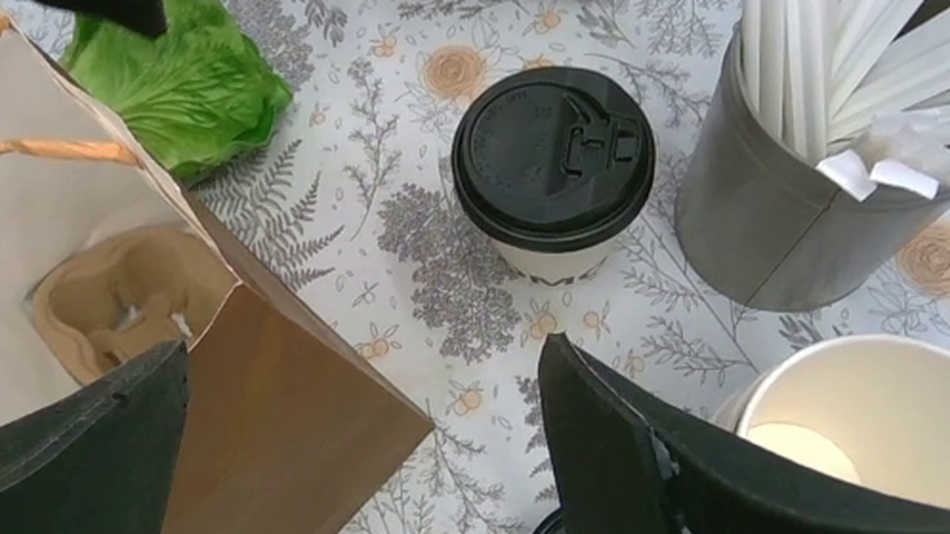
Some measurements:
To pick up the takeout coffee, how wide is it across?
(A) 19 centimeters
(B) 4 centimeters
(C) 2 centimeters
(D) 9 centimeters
(D)
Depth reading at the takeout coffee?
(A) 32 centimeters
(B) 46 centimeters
(A)
